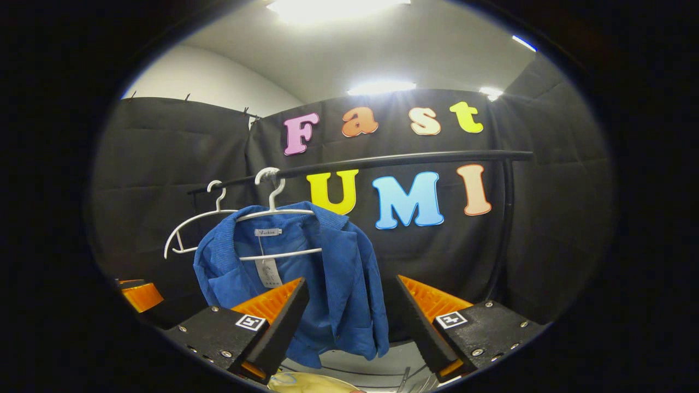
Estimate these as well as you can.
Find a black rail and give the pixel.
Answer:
(382, 161)
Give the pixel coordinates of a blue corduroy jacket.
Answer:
(341, 280)
